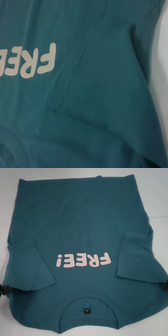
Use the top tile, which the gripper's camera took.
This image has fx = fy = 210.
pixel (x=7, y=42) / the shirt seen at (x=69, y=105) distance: 197 mm
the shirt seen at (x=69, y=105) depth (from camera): 281 mm
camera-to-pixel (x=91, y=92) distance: 269 mm
